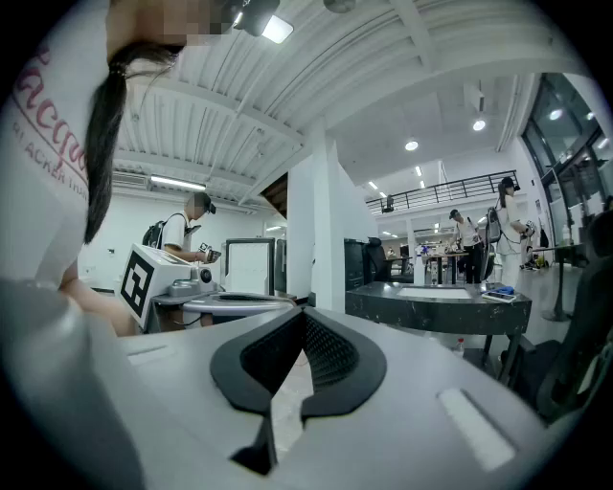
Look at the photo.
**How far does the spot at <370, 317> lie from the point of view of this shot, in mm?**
730 mm

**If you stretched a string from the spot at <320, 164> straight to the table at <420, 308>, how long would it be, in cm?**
155.8 cm

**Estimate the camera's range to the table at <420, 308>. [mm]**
555 mm

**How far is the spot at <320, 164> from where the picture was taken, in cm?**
148.3 cm

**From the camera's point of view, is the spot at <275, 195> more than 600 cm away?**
no

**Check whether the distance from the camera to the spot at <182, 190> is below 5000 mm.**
yes

